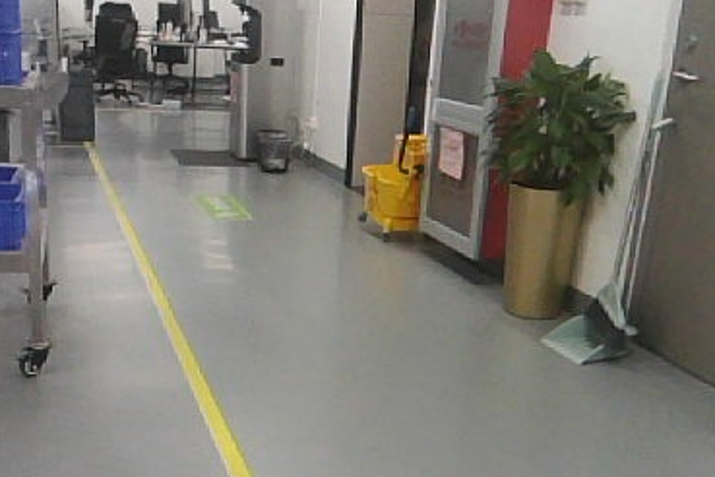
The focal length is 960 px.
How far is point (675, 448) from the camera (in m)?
2.715
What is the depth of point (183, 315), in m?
3.594
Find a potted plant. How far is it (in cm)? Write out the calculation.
Pixel: (557, 117)
Endpoints: (528, 317), (570, 66)
Apparent size = √((570 - 528)² + (317 - 66)²) = 254 px
Actual size ≈ 95.6 cm
Depth = focal length · actual size / apparent size = 960 · 95.6 / 254 = 361.3 cm
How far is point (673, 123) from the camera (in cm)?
333.5
